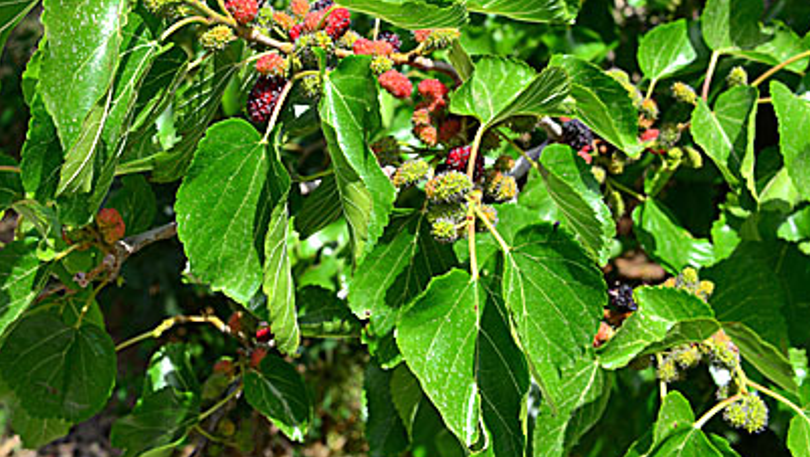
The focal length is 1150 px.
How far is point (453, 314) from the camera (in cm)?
54.0
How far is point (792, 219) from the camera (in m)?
0.76
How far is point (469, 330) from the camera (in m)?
0.54
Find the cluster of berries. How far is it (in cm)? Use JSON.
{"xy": [459, 191], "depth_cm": 55.3}
